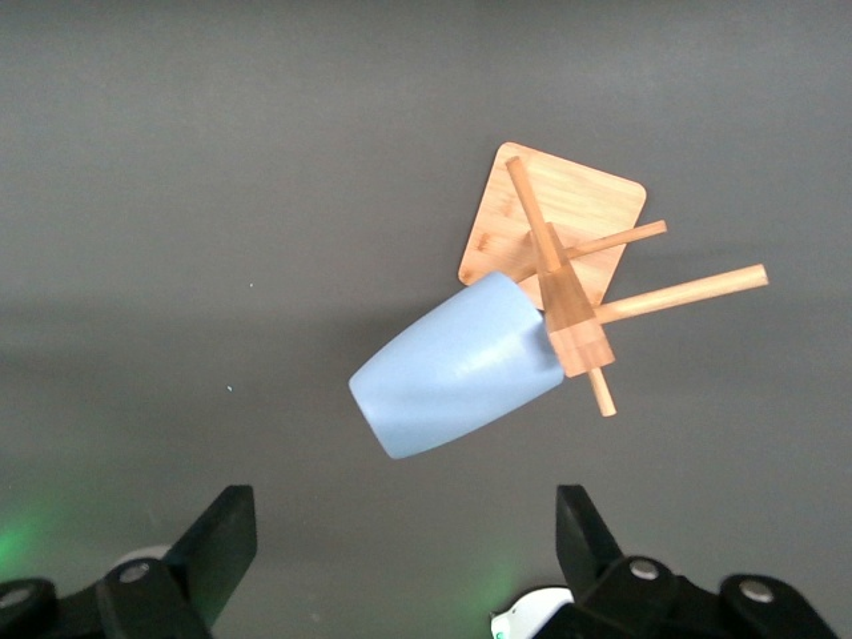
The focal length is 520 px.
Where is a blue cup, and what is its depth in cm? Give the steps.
Pixel: (477, 358)
Edges: (368, 420), (542, 318)
Size in pixels = √((542 - 368)² + (420 - 318)²) = 202 px
True size ≈ 10.5 cm
Distance from the camera = focal length × true size / size in pixels = 520 × 10.5 / 202 = 27.0 cm
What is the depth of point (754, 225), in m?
0.529
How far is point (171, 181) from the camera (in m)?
0.616
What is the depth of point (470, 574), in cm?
71.3
